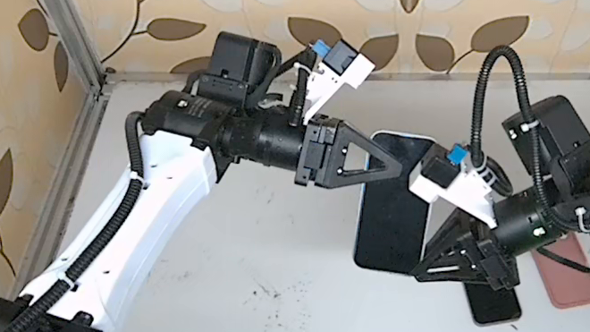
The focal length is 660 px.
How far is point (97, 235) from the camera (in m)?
0.49
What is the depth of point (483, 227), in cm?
62.9
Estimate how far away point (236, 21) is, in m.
1.17
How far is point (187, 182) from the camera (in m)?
0.54
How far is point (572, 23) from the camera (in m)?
1.17
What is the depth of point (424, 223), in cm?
68.2
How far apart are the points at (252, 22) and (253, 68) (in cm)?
54.6
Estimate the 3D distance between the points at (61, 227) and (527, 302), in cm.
73.5
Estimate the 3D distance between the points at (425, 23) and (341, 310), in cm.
53.2
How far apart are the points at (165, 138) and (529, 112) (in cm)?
32.1
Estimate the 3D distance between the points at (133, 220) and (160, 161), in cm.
6.2
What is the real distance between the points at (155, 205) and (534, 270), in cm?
63.8
